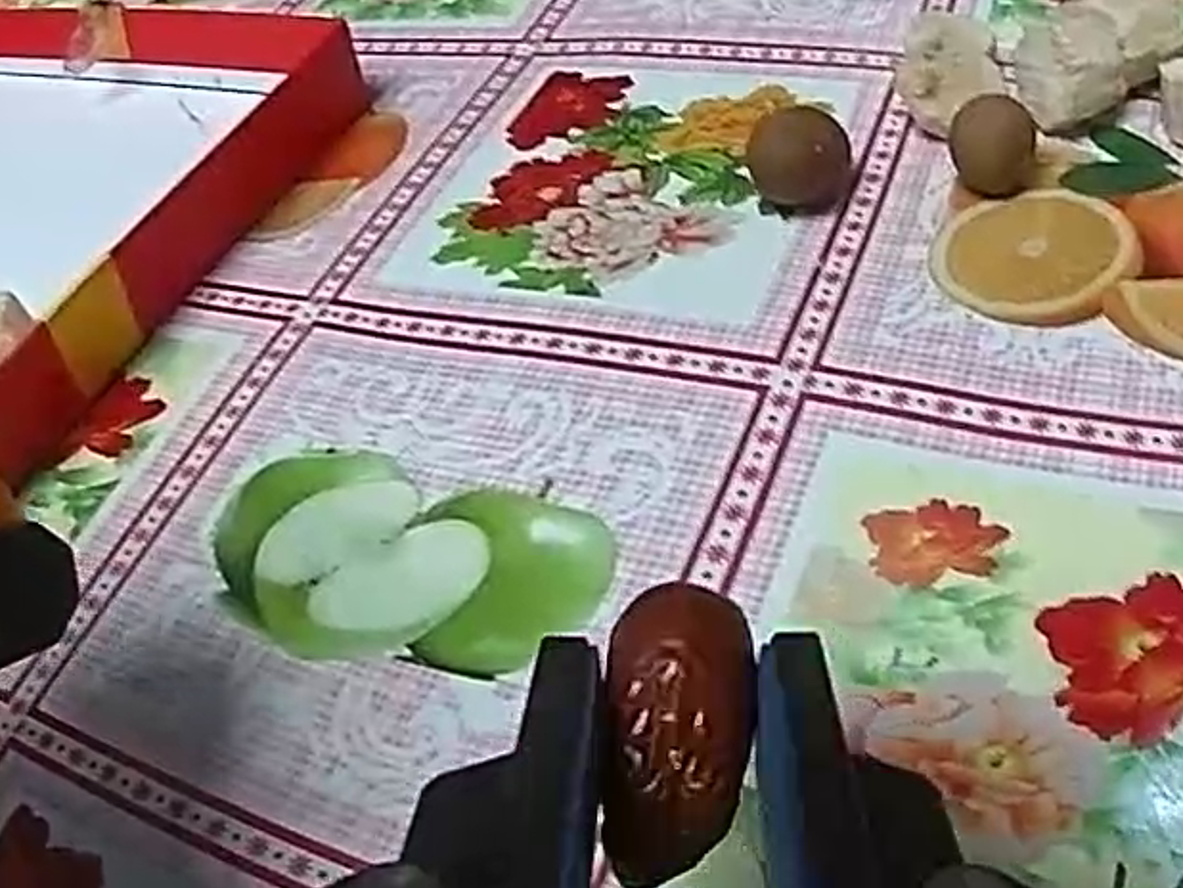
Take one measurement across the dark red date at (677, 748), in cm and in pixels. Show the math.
Physical size ~ 3.1 cm
Opposite edges: (674, 876), (683, 582)
Apparent size = sqrt((683 - 674)**2 + (876 - 582)**2) = 294 px
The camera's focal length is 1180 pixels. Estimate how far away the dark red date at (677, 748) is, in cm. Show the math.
Depth = focal length * physical size / apparent size = 1180 * 3.1 / 294 = 12.4 cm
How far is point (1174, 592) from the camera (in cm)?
18.7
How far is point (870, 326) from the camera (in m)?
0.245
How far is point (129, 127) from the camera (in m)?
0.363
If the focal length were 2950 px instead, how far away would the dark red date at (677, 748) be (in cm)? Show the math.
Depth = focal length * physical size / apparent size = 2950 * 3.1 / 294 = 31.1 cm
